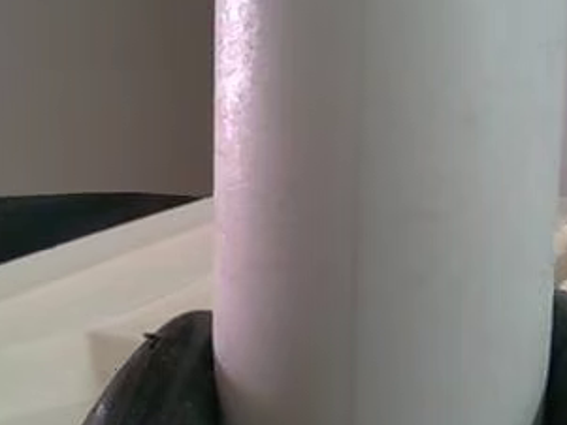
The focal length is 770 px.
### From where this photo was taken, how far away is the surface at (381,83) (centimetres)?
6.4 cm

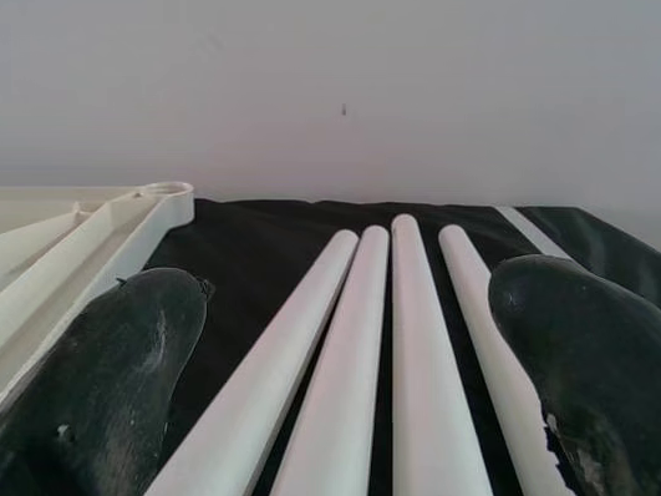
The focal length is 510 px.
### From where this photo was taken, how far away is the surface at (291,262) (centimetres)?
41.8 cm

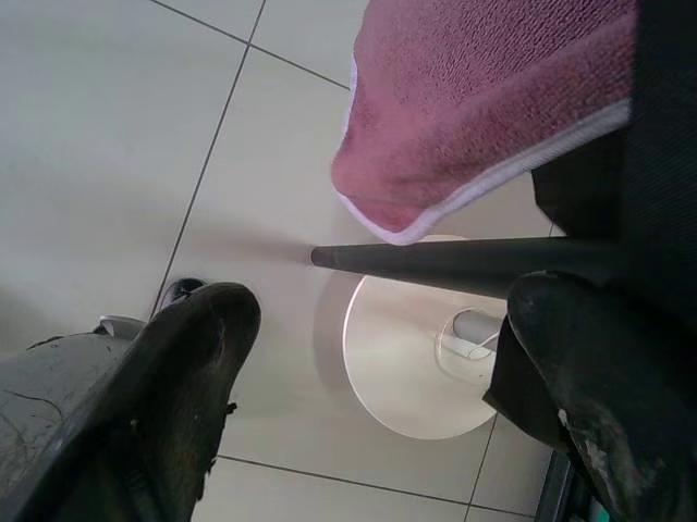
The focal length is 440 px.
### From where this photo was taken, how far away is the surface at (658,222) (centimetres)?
7.3 cm

